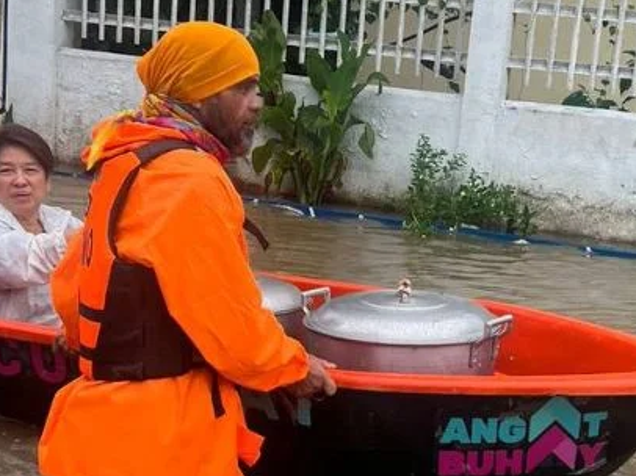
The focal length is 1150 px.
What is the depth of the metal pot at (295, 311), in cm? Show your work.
Endpoints: (261, 294), (331, 294)
Real size ~ 23.7 cm
Apparent size = 331 - 261 = 70 px
Distance = focal length * real size / apparent size = 1150 * 23.7 / 70 = 389.4 cm
